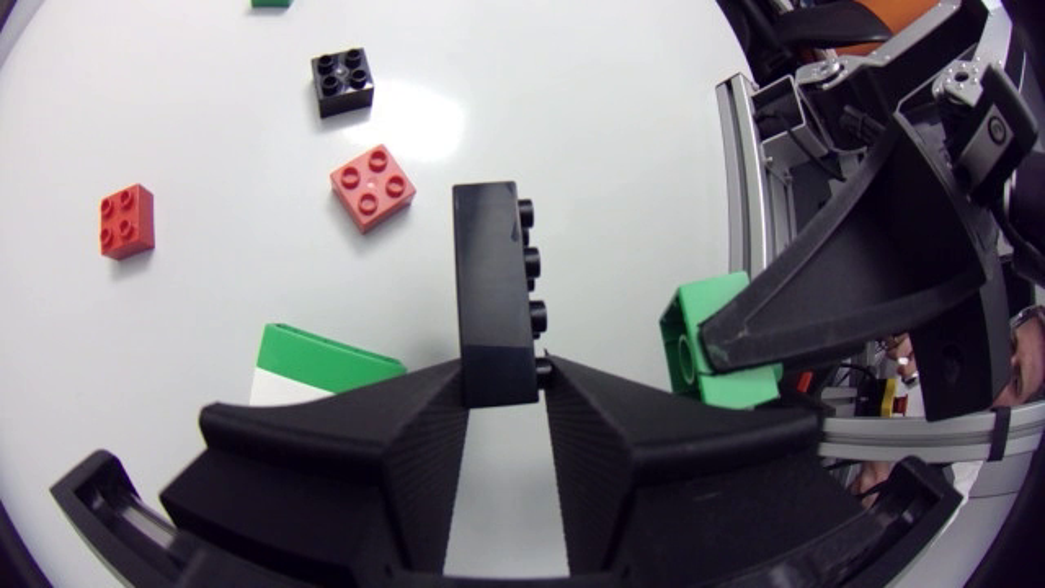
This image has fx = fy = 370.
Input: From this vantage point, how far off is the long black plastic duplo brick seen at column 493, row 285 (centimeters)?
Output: Close to 11.3 cm.
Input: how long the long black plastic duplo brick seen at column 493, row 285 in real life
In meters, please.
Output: It measures roughly 0.071 m.
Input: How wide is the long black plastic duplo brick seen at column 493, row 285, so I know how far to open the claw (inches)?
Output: About 0.9 in.
